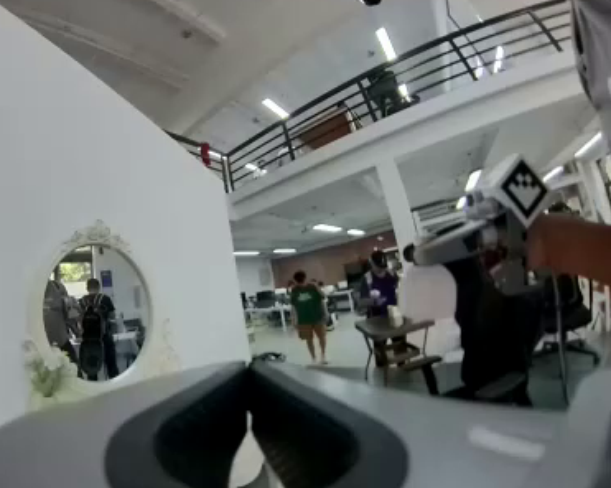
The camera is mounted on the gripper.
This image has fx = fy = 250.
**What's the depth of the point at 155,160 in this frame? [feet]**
Roughly 4 ft.

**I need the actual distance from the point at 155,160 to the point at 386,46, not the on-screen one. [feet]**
Roughly 20 ft.

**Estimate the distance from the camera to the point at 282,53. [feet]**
Roughly 14 ft.

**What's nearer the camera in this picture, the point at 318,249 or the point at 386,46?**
The point at 386,46.

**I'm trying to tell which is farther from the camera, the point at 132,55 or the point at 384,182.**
The point at 132,55.

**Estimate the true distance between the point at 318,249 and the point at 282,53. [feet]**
Roughly 16 ft.

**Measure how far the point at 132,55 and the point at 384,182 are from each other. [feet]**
Roughly 18 ft.

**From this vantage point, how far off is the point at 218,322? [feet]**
Roughly 4 ft.

